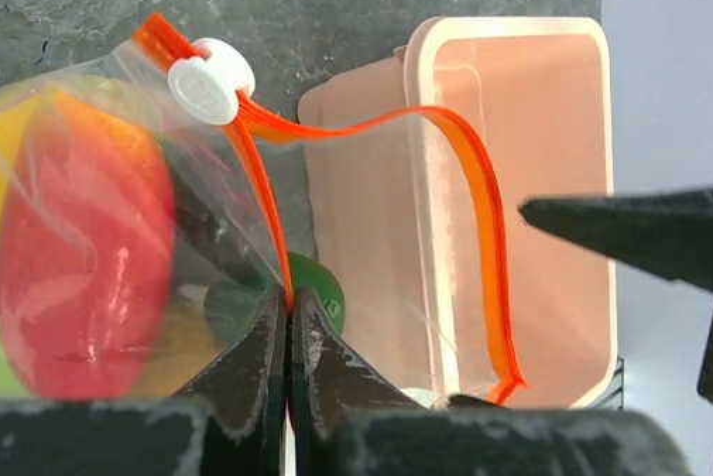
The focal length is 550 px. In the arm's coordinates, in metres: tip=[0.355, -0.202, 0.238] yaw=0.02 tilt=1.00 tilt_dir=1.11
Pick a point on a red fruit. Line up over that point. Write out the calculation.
Red fruit: at (84, 242)
Spot straight below the gripper: (177, 271)
Offset right in the picture ≈ -0.031 m
Offset up in the picture ≈ 0.012 m
Picture right, in the arm's axes = (cos(yaw), sin(yaw)) = (cos(0.02), sin(0.02)) = (1.000, 0.020)
Picture up, in the arm's axes = (-sin(yaw), cos(yaw)) = (-0.020, 1.000)
Move = offset right × picture right + offset up × picture up = -0.031 × (1.000, 0.020) + 0.012 × (-0.020, 1.000) = (-0.031, 0.011) m
Goal = tip + move = (0.355, -0.202) + (-0.031, 0.011) = (0.324, -0.191) m
Distance to move = √((-0.031)² + 0.011²) = 0.033 m
Lined up already (within 0.02 m)? 0.033 ≥ 0.02, so no
